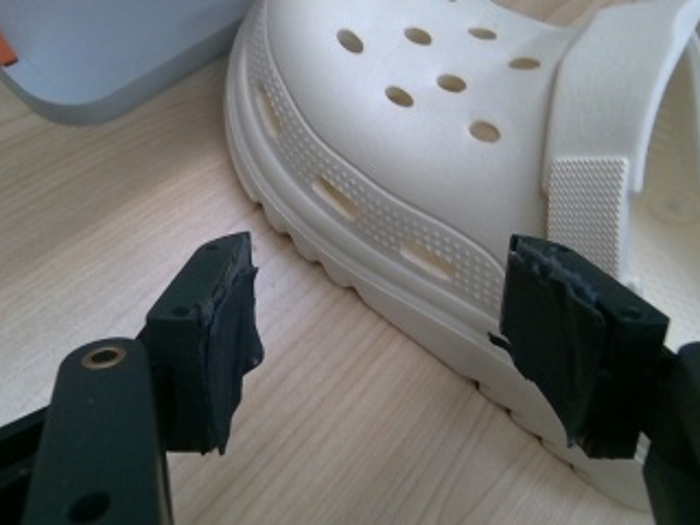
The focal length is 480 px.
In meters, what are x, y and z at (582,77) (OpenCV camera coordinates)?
(0.059, -0.047, 0.121)

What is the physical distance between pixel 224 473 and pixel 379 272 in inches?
3.22

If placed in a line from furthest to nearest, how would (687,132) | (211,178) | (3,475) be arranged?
(211,178), (687,132), (3,475)

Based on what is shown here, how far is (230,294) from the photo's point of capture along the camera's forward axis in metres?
0.083

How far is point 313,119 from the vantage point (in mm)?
148

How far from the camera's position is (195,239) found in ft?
0.570

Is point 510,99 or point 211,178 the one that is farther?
point 211,178

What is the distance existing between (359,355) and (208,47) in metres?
0.145

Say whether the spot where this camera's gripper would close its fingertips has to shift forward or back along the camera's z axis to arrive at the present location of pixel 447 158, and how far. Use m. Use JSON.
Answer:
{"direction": "forward", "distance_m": 0.026}

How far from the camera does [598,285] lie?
0.265 feet

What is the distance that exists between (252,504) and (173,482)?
25mm

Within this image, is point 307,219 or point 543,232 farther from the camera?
point 307,219

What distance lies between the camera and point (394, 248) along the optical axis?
15.5 centimetres

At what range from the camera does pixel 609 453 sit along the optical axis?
8.0 cm

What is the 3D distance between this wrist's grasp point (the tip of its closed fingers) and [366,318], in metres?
0.071

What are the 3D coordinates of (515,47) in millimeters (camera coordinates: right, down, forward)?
(51, -67, 148)

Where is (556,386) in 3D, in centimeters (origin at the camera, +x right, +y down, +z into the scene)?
(3.7, 2.2, 8.5)

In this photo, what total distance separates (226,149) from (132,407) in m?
0.150

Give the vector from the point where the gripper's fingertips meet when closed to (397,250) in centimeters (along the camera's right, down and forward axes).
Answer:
(0.9, -0.6, 4.3)

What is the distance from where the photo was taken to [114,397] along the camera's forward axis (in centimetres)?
6.0

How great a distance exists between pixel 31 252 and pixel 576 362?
0.544 ft

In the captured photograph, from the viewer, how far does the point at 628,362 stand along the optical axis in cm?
7.3

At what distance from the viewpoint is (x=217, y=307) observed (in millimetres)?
77

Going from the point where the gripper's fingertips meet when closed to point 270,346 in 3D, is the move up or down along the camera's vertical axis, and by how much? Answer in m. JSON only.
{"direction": "down", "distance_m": 0.028}

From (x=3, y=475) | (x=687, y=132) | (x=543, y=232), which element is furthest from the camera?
(x=687, y=132)

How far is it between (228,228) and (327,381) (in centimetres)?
6.8

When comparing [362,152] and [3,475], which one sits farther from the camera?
[362,152]
